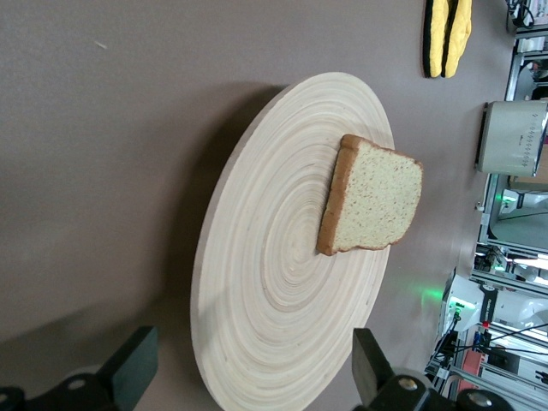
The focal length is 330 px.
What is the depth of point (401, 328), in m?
0.72
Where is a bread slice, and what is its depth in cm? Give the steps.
Location: (378, 181)
Edge pixels: (361, 248), (385, 148)
Size in the image = √((385 − 361)² + (248 − 148)²) = 103 px
Actual size ≈ 10.6 cm
Depth = focal length × actual size / size in the image = 330 × 10.6 / 103 = 34.0 cm
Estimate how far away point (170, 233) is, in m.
0.20
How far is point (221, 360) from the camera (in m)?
0.22
